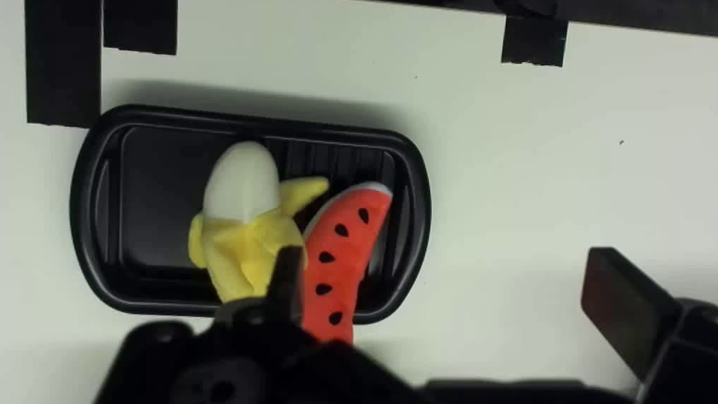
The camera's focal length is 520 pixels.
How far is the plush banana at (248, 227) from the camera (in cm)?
35.5
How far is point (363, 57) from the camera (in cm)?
38.2
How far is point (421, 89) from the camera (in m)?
0.39
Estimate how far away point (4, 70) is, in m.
0.36
